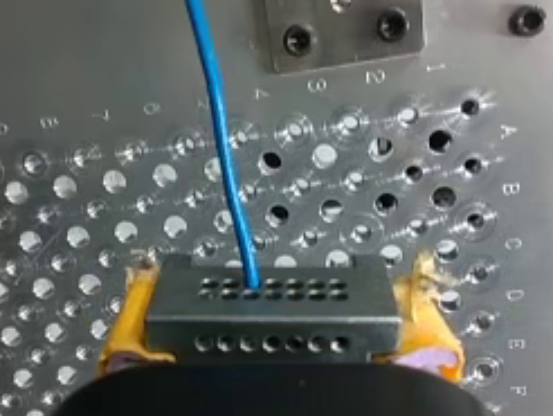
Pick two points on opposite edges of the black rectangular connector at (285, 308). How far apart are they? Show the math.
Actual size ≈ 4.2 cm
Opposite edges: (149, 308), (396, 308)
Size in pixels = 396 − 149 = 247 px
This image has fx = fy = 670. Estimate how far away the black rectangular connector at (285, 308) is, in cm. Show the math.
Distance = focal length × actual size ÷ size in pixels = 670 × 4.2 ÷ 247 = 11.4 cm
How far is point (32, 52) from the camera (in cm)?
24.5
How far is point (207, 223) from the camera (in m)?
0.258
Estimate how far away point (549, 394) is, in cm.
26.3
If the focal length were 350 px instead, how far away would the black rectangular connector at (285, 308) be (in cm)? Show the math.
Distance = focal length × actual size ÷ size in pixels = 350 × 4.2 ÷ 247 = 6.0 cm
